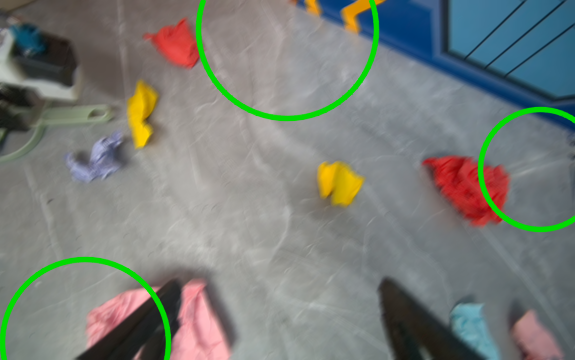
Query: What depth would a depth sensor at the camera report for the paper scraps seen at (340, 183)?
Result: 0.245 m.
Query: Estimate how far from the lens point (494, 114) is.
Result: 0.336 m.
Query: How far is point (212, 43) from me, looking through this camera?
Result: 0.320 m.
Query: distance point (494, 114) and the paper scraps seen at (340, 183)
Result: 0.316 m.
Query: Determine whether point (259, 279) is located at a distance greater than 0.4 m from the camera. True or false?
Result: False.
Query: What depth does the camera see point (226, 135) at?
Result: 0.268 m.
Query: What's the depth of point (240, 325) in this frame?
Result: 0.200 m.
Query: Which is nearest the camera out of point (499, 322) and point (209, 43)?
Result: Point (499, 322).
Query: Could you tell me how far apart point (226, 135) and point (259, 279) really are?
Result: 0.169 m.
